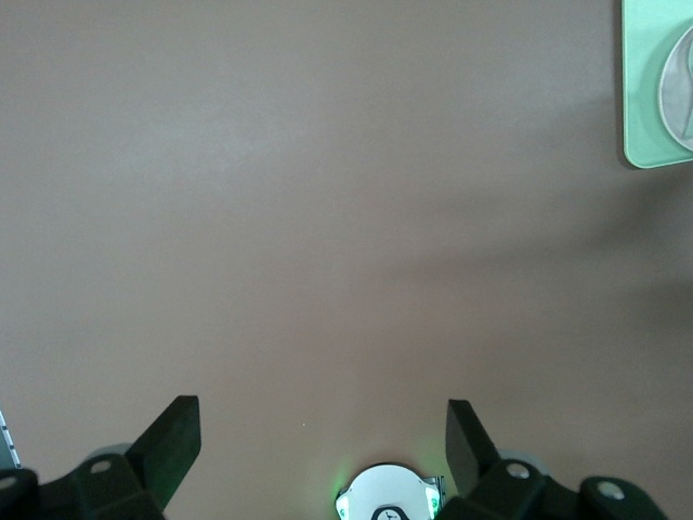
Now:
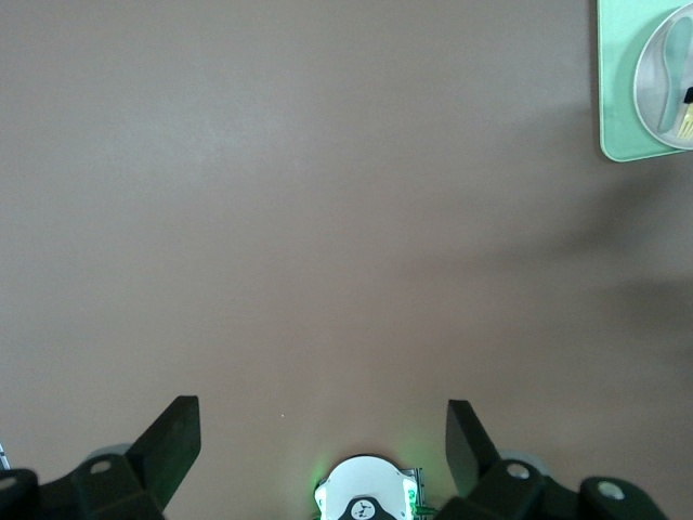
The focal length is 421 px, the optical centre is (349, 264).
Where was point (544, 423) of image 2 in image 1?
[566, 429]
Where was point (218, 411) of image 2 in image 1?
[238, 420]
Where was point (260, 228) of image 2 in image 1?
[283, 235]
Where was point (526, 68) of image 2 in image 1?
[551, 75]
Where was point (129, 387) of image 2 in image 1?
[148, 396]
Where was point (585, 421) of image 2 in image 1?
[607, 428]
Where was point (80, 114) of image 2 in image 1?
[103, 121]
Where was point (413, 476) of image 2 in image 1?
[434, 484]
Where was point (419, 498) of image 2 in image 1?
[441, 506]
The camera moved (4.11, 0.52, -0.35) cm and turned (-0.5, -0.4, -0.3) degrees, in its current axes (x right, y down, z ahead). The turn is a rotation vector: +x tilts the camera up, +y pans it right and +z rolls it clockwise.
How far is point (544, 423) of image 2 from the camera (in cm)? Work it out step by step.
Same point in image 1: (566, 429)
Lens distortion: small
Without the rotation = (566, 429) rotated by (0.5, 0.4, 0.3) degrees = (568, 427)
Shift in x = 568 - 544 = 24 px
Pixels from centre = 568 - 349 = 219 px
Depth = (focal length × move right - pixels from centre × move ahead) / shift = (421 × 4.11 - 219 × (-0.35)) / 24 = (1730.31 - (-76.65)) / 24 = 1806.96 / 24 = 75.3 cm
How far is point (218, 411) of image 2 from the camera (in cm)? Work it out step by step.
Same point in image 1: (238, 420)
Lens distortion: small
Without the rotation = (238, 420) rotated by (0.5, 0.4, 0.3) degrees = (241, 415)
Shift in x = 241 - 218 = 23 px
Pixels from centre = 241 - 349 = -108 px
Depth = (focal length × move right - pixels from centre × move ahead) / shift = (421 × 4.11 - (-108) × (-0.35)) / 23 = (1730.31 - 37.8) / 23 = 1692.51 / 23 = 73.6 cm
